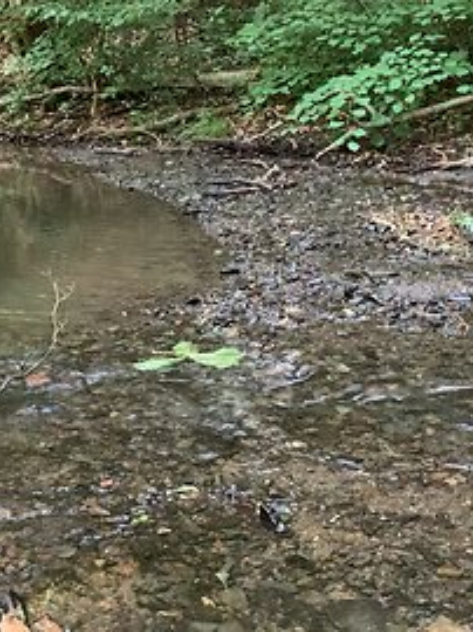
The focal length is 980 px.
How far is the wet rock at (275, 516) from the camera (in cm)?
383.5
